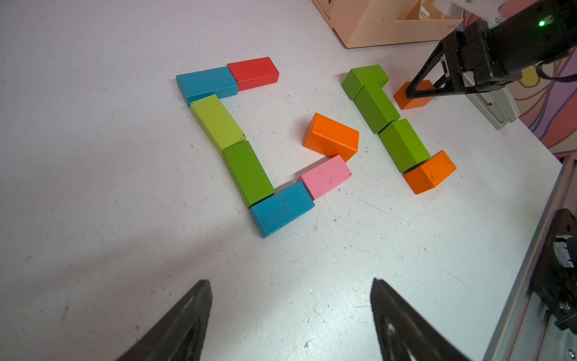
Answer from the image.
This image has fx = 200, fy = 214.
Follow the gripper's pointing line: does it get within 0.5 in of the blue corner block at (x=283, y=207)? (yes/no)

No.

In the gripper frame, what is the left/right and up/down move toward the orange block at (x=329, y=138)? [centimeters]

To line the gripper up with the orange block at (x=329, y=138) in its own frame, it should move 4.5 cm to the right and 2.1 cm up.

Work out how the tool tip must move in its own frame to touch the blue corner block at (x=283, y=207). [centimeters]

You'd move 0.6 cm to the left, 2.5 cm down and 10.0 cm forward.

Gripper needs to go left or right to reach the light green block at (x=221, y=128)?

Left.

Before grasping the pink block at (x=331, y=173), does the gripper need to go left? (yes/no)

No.

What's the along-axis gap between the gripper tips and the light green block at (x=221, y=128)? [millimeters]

About 147 mm along the axis.

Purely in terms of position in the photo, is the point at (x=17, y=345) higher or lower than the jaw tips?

In the photo, the point at (x=17, y=345) appears lower than the jaw tips.

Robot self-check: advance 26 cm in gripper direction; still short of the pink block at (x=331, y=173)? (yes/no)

No.

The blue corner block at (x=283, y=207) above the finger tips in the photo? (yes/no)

Yes.

